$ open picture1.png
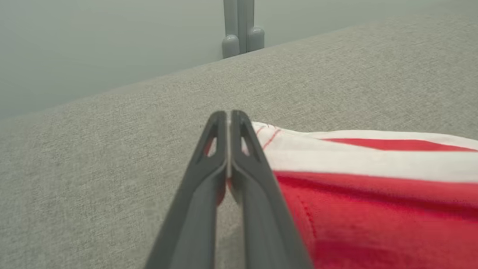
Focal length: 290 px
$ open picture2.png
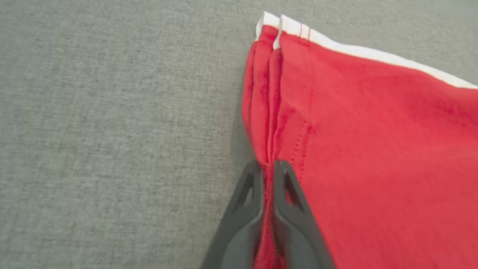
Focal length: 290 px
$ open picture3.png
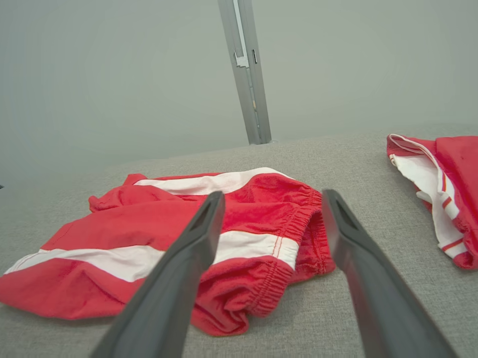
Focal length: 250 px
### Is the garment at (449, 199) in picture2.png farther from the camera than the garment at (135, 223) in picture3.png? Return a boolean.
false

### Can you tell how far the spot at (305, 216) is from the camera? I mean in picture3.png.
7.8 inches

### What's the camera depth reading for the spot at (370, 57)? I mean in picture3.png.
24.3 inches

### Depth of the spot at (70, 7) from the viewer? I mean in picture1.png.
16.9 inches

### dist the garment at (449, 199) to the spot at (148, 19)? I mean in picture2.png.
7.3 inches

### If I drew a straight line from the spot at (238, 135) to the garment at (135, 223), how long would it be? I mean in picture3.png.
21.9 inches

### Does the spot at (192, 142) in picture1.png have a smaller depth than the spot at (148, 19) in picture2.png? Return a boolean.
false

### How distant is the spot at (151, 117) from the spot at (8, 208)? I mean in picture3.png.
16.5 inches

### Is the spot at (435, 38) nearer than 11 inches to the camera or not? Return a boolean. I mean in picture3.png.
false

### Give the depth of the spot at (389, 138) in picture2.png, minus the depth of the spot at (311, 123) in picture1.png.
-3.2 inches

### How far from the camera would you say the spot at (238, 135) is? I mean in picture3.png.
30.4 inches

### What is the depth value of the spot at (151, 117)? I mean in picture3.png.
30.3 inches

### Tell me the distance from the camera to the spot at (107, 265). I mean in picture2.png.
3.8 inches

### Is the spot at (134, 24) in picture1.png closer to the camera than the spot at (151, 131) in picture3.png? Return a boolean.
true

